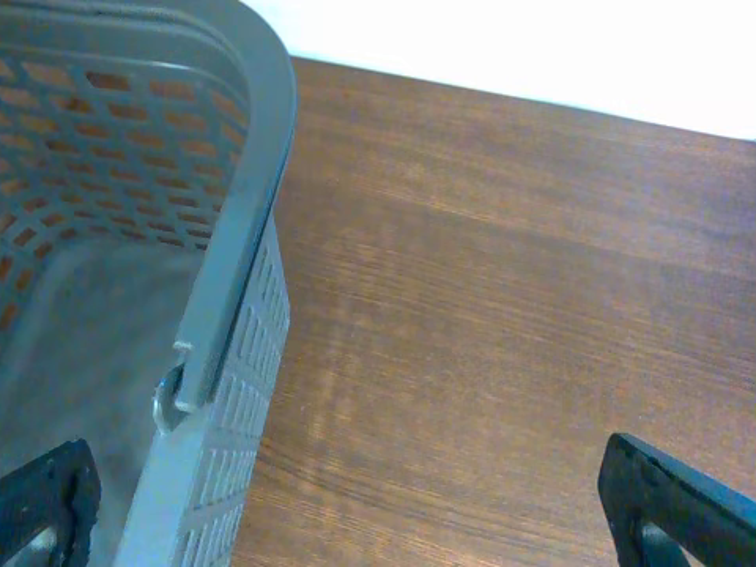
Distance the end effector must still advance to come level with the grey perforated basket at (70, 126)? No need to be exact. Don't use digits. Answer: two hundred fifty-seven millimetres
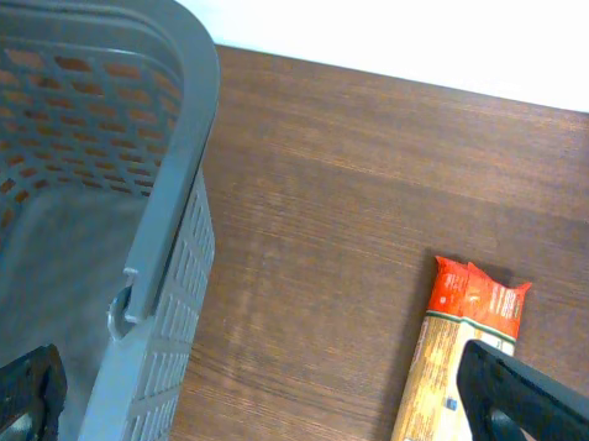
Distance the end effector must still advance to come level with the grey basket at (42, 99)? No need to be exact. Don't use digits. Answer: two hundred fifty-six millimetres
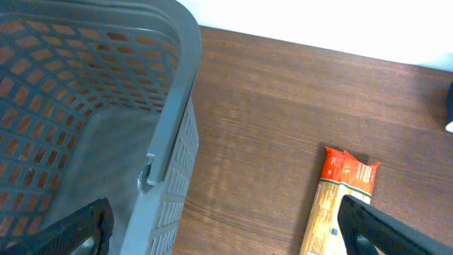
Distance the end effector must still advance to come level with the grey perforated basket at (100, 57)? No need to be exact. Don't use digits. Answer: two hundred fifty-six millimetres
